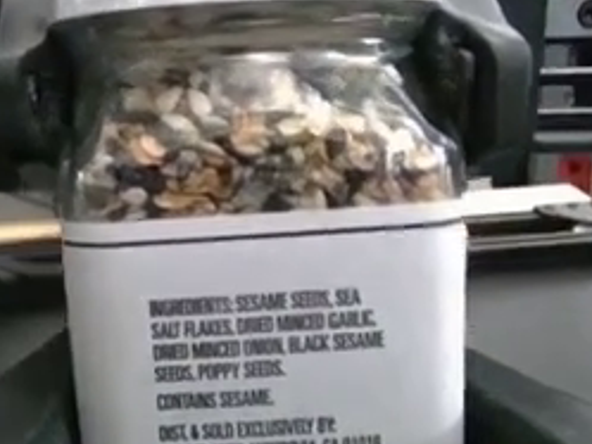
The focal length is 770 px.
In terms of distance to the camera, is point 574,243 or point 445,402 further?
point 574,243

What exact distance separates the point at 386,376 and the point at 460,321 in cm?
1.2

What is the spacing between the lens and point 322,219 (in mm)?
77

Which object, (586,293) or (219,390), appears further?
(586,293)

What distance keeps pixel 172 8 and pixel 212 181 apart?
0.017 meters

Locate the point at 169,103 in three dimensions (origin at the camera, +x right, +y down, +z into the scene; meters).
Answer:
(-0.013, -0.012, 0.077)

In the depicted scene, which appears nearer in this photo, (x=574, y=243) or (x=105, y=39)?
(x=105, y=39)

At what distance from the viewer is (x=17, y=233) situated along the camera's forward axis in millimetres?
684

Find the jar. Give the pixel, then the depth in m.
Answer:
[265,276], 0.076 m

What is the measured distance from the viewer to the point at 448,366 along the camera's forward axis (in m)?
0.083

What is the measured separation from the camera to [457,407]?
8.4 centimetres

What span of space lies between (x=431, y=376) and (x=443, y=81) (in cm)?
3.2

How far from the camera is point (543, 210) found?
69.4 cm

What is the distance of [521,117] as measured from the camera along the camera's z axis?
0.093 meters

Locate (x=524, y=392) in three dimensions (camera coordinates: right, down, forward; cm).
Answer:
(2.4, 1.8, 8.7)

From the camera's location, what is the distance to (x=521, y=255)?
2.076ft

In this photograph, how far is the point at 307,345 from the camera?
3.03 inches
